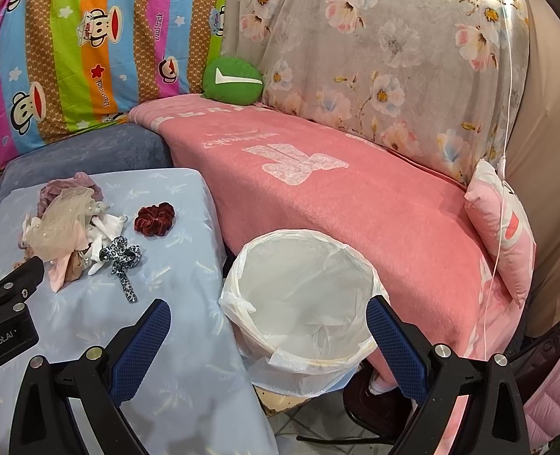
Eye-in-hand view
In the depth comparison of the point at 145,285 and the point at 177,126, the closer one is the point at 145,285.
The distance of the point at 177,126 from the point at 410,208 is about 791 millimetres.
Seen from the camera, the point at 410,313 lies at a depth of 359 millimetres.
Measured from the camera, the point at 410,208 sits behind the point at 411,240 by 105 millimetres.
